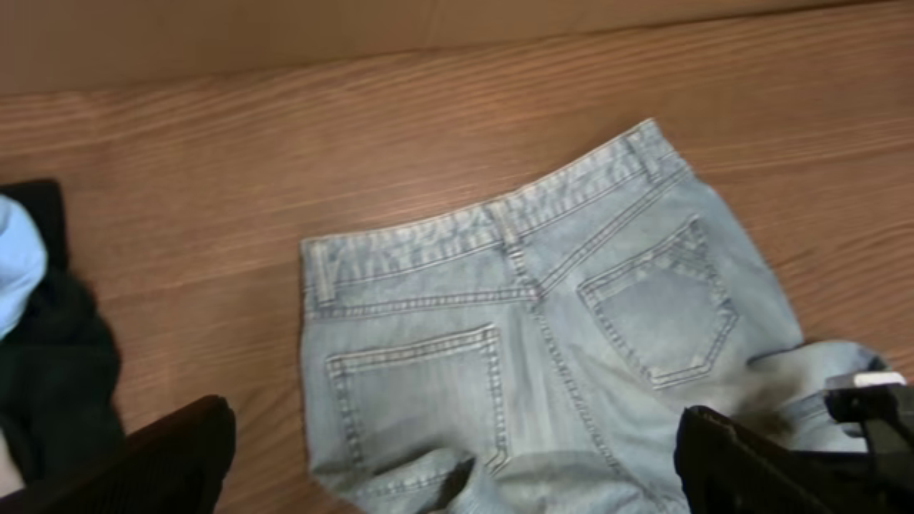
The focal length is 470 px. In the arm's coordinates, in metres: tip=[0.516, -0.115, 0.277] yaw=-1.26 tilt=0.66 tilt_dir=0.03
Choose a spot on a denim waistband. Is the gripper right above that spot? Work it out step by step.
Denim waistband: at (376, 254)
Spot straight below the gripper: (382, 362)
Offset right in the picture ≈ -0.008 m
Offset up in the picture ≈ 0.086 m
Picture right, in the arm's axes = (cos(yaw), sin(yaw)) = (cos(-1.26), sin(-1.26)) = (0.306, -0.952)
Picture up, in the arm's axes = (-sin(yaw), cos(yaw)) = (0.952, 0.306)
Move = offset right × picture right + offset up × picture up = -0.008 × (0.306, -0.952) + 0.086 × (0.952, 0.306) = (0.079, 0.034) m
Goal = tip + move = (0.516, -0.115) + (0.079, 0.034) = (0.595, -0.081) m
Length of the move = √(0.079² + 0.034²) = 0.086 m
Lined up (within 0.02 m)? 0.086 ≥ 0.02, so no
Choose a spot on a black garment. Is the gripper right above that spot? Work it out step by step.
Black garment: at (59, 354)
Spot straight below the gripper: (382, 362)
Offset right in the picture ≈ -0.216 m
Offset up in the picture ≈ 0.004 m
Picture right, in the arm's axes = (cos(yaw), sin(yaw)) = (cos(-1.26), sin(-1.26)) = (0.306, -0.952)
Picture up, in the arm's axes = (-sin(yaw), cos(yaw)) = (0.952, 0.306)
Move = offset right × picture right + offset up × picture up = -0.216 × (0.306, -0.952) + 0.004 × (0.952, 0.306) = (-0.062, 0.207) m
Goal = tip + move = (0.516, -0.115) + (-0.062, 0.207) = (0.454, 0.092) m
Length of the move = √((-0.062)² + 0.207²) = 0.216 m
Lined up (within 0.02 m)? 0.216 ≥ 0.02, so no
